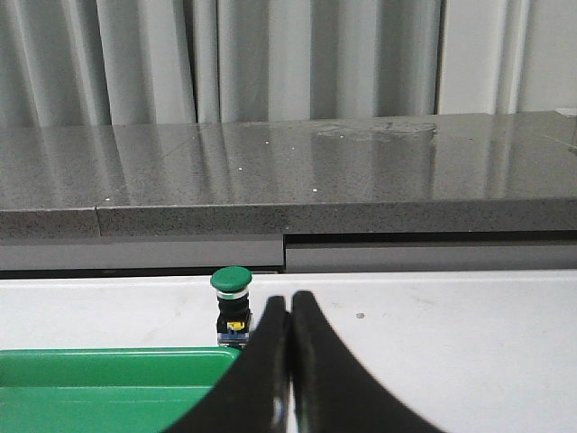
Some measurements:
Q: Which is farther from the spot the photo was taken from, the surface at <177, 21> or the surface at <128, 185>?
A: the surface at <177, 21>
